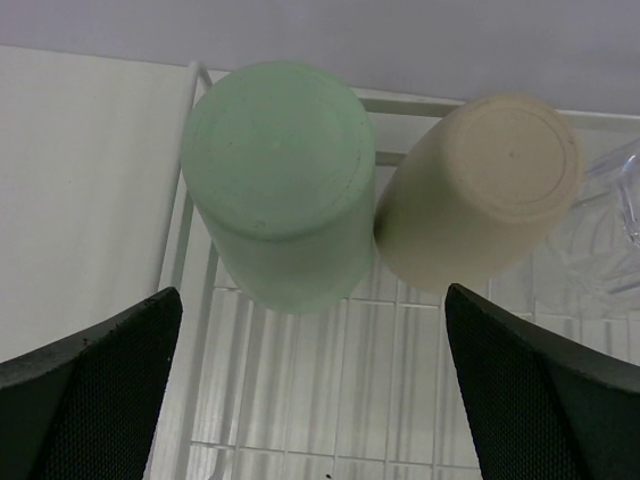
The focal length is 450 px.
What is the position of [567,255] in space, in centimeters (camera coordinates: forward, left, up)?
(21.9, -12.2, -0.8)

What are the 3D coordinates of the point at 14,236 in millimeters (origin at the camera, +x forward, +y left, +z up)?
(306, 214, 3)

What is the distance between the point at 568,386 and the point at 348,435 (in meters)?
0.23

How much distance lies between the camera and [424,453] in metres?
0.28

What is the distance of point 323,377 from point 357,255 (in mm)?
125

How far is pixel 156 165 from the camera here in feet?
1.04

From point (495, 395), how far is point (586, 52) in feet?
0.82

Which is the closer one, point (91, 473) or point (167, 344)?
point (91, 473)

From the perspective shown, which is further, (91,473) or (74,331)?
(74,331)

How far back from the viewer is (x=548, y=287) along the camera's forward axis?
298 mm

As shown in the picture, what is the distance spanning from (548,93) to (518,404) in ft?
0.92

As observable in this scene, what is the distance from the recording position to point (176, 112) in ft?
1.07

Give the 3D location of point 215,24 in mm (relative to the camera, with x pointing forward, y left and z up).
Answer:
(286, 68, 140)

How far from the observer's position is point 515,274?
11.78 inches

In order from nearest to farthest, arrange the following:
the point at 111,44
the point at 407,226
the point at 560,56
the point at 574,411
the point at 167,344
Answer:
the point at 574,411
the point at 167,344
the point at 407,226
the point at 560,56
the point at 111,44

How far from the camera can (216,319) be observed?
0.29 meters

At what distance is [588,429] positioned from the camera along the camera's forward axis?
69 mm

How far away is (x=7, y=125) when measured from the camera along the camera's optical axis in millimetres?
324

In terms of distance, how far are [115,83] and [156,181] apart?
0.09m

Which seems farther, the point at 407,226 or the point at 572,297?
the point at 572,297

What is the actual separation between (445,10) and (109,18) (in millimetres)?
216

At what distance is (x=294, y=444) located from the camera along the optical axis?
277mm

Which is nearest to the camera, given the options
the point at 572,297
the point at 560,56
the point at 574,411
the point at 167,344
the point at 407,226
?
the point at 574,411
